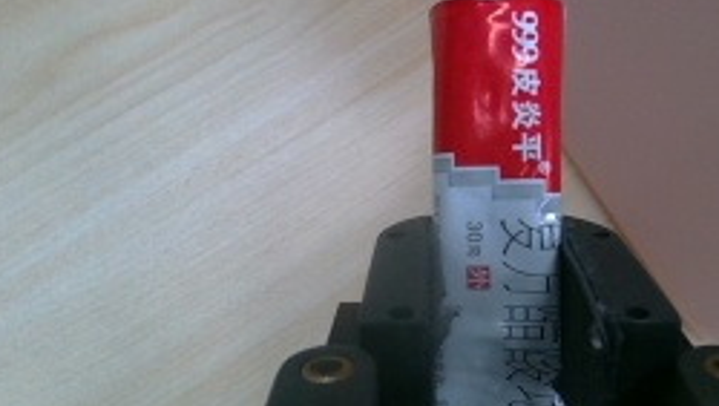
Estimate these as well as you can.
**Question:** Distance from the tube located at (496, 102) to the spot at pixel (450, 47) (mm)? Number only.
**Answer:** 11

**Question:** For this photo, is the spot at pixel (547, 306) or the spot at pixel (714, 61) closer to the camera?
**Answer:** spot at pixel (547, 306)

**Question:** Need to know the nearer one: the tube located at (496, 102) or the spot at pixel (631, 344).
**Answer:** spot at pixel (631, 344)

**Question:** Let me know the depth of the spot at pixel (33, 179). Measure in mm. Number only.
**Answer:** 174

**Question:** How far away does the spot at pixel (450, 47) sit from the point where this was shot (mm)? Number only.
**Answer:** 96

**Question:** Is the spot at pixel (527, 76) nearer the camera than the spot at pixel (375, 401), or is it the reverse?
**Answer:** spot at pixel (375, 401)

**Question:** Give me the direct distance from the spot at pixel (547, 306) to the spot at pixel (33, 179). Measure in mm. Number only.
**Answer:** 142

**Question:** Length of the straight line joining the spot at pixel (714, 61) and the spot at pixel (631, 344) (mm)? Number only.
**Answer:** 102

